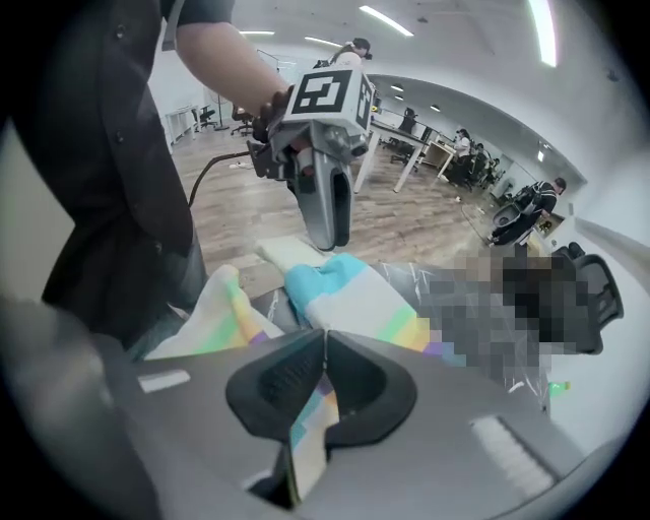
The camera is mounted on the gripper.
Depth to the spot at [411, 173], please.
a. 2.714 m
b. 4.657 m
a. 2.714 m
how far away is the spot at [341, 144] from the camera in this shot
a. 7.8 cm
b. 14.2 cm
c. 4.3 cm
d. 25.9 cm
b. 14.2 cm
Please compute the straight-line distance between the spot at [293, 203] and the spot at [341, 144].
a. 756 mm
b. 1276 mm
b. 1276 mm
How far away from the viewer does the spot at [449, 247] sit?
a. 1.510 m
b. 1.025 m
a. 1.510 m
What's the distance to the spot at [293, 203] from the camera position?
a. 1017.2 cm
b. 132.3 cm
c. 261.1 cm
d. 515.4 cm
b. 132.3 cm
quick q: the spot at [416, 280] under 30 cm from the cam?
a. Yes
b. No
a. Yes
